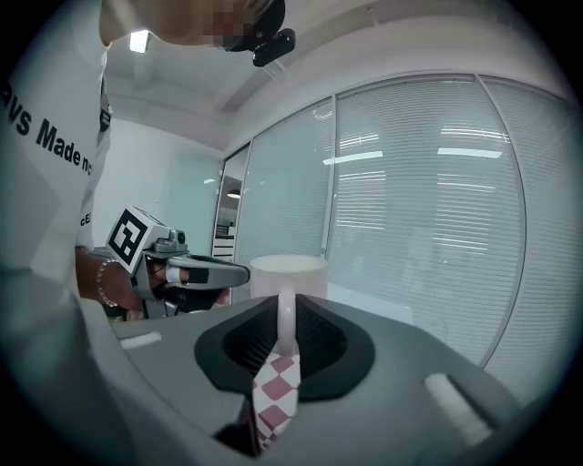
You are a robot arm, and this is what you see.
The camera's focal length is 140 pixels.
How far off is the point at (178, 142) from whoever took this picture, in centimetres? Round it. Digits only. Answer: 183
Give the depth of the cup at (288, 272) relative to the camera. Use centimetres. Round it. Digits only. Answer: 11
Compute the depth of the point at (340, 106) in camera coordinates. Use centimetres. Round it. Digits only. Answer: 88
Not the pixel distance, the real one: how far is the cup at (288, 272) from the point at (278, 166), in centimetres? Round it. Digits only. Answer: 139
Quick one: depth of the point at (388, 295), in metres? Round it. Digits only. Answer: 0.61
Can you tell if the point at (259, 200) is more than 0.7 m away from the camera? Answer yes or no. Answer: yes
